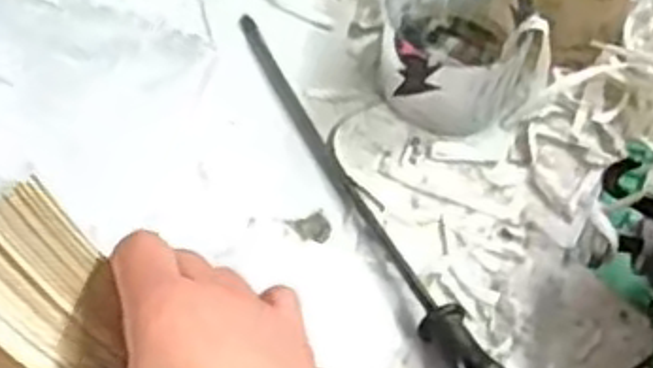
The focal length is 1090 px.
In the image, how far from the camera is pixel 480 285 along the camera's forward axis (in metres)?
0.462

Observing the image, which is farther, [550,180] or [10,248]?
[550,180]

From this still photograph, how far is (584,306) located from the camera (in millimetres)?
460

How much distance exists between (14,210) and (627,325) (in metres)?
0.252

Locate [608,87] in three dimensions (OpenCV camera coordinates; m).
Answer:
(0.137, -0.046, 0.528)

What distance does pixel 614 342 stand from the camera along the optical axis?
44.8 cm

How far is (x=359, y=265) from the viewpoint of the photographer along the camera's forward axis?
47.2 centimetres

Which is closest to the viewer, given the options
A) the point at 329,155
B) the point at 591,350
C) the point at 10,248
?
the point at 10,248

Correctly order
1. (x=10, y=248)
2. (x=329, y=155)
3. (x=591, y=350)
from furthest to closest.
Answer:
(x=329, y=155)
(x=591, y=350)
(x=10, y=248)

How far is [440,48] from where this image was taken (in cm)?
52.6

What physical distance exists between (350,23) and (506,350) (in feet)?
0.633

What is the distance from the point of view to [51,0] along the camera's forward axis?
0.387 metres

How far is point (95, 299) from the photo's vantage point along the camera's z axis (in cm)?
38.6

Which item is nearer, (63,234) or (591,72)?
(63,234)

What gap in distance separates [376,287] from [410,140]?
7.9cm

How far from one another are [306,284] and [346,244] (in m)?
0.027

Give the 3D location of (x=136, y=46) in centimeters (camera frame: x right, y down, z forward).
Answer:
(-7.0, -5.1, 40.6)

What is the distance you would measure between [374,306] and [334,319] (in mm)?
18

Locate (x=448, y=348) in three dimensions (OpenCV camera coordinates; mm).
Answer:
(49, 67, 438)

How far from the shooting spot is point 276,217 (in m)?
0.481

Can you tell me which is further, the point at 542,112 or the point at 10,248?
the point at 542,112

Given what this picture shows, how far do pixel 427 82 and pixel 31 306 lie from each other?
0.201 metres

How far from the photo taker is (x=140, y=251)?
37.6 centimetres
